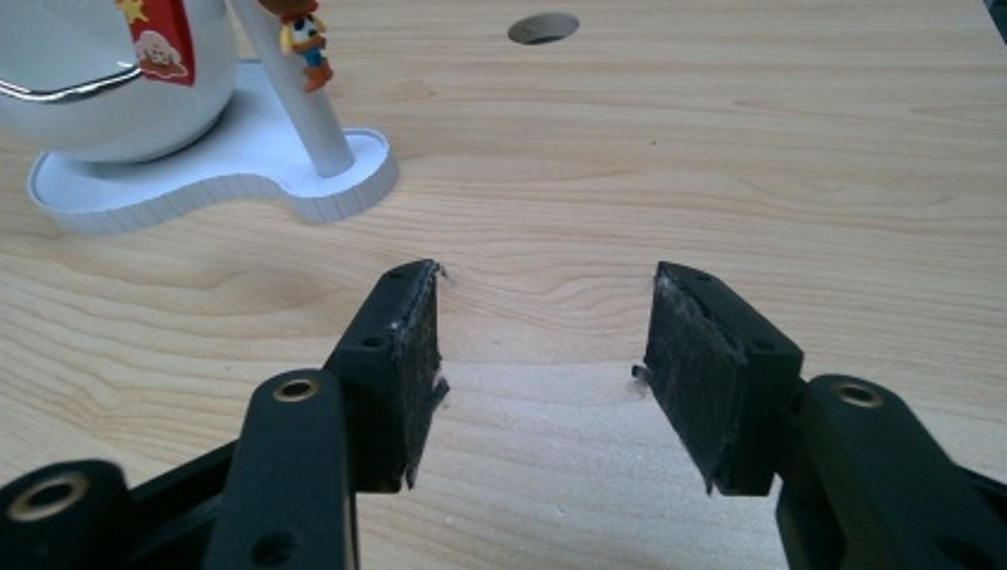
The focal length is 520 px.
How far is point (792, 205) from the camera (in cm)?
21.0
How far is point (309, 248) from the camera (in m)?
0.242
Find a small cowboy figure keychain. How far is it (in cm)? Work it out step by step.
Position in the image: (302, 41)
Edge pixels: (281, 48), (324, 28)
Apparent size = sqrt((324 - 281)^2 + (48 - 28)^2) = 47 px
True size ≈ 1.7 cm
Distance = focal length * true size / apparent size = 520 * 1.7 / 47 = 18.8 cm
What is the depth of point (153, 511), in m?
0.061
